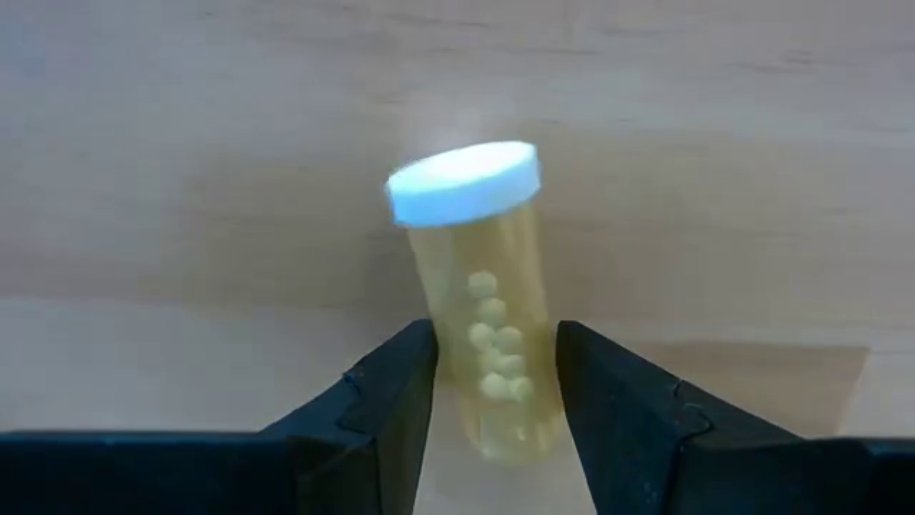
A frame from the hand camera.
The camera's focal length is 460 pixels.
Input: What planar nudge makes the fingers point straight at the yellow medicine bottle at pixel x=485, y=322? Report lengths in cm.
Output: Left 0.5 cm; up 1.0 cm
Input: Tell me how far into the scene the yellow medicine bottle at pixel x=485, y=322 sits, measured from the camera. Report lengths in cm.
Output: 9.8 cm
